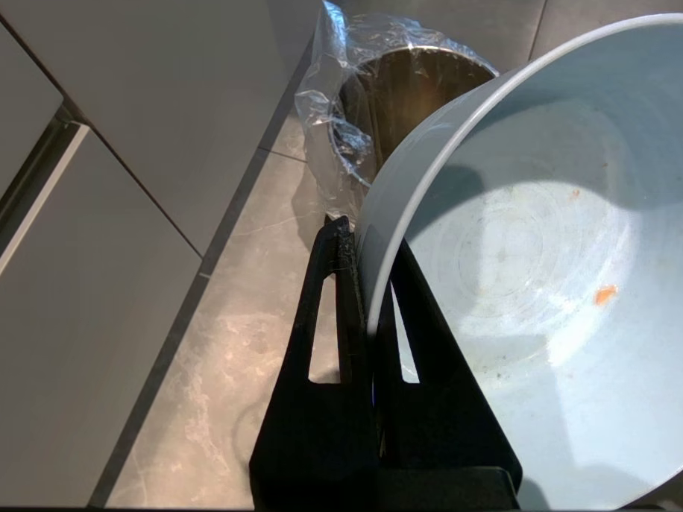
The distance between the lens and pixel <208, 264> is 77cm.
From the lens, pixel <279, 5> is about 62cm away.
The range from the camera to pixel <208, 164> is 58cm.
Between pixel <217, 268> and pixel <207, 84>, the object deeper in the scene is pixel <217, 268>.
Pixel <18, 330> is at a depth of 36cm.
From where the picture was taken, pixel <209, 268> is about 76cm away.
